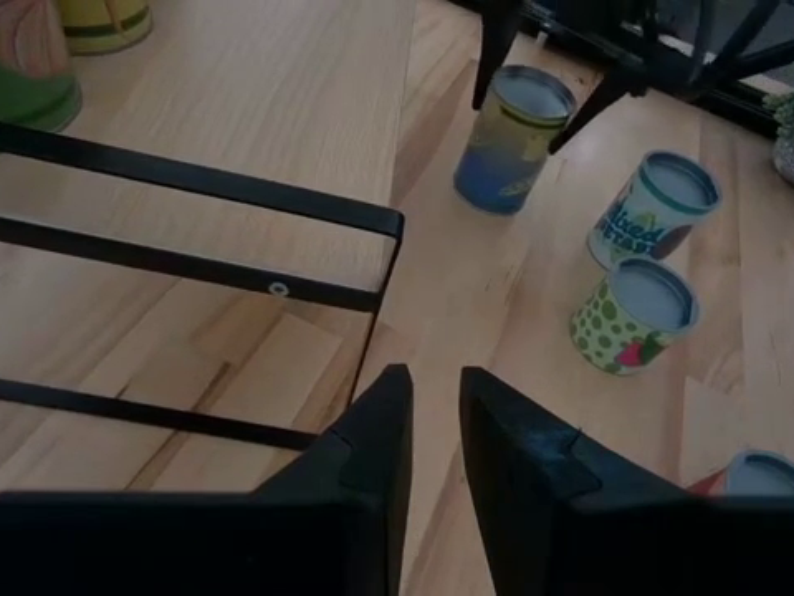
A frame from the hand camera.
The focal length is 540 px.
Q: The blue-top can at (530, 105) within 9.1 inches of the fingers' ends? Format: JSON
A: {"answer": false}
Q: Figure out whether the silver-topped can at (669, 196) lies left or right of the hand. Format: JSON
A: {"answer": "right"}
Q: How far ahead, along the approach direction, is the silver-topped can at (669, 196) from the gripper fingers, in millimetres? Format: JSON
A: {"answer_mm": 290}
